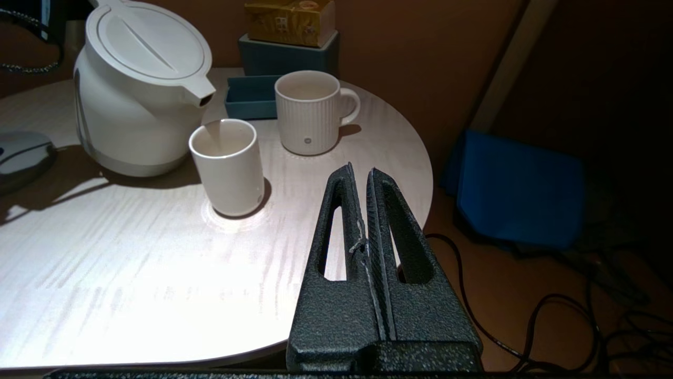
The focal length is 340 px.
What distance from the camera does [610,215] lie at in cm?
70.2

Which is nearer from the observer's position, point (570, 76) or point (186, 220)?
point (186, 220)

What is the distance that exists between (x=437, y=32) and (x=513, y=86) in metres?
0.212

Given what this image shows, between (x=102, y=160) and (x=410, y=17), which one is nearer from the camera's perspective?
(x=102, y=160)

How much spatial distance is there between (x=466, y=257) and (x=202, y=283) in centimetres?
54.2

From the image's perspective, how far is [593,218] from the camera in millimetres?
705

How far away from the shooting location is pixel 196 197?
1.442 ft

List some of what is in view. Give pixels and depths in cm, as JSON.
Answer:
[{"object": "spout", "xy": [202, 97], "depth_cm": 34.6}]

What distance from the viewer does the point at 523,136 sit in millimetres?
800

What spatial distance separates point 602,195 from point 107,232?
90.3 cm

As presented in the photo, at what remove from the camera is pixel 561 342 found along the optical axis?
0.576 metres

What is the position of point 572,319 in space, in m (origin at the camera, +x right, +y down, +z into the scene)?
(0.426, 0.238, 0.603)

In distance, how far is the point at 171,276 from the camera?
35.5 cm

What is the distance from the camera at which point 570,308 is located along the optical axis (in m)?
0.617

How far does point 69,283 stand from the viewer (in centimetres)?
34.6

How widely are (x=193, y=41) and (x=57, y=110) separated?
1.320ft

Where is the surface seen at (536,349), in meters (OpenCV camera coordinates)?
(0.340, 0.275, 0.568)

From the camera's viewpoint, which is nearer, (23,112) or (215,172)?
(215,172)
